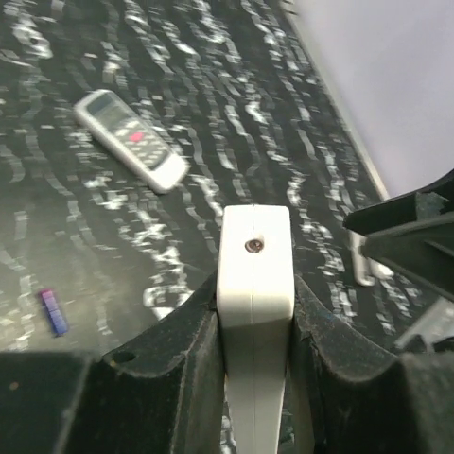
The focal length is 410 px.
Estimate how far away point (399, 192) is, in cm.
85.5
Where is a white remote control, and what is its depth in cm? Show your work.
Pixel: (107, 117)
Edges: (84, 97), (177, 182)
Apparent size = sqrt((177 - 84)^2 + (182 - 97)^2) = 126 px
Actual size ≈ 13.7 cm
Distance = focal length * actual size / apparent size = 410 * 13.7 / 126 = 44.6 cm
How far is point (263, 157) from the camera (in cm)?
62.4
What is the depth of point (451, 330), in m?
0.781
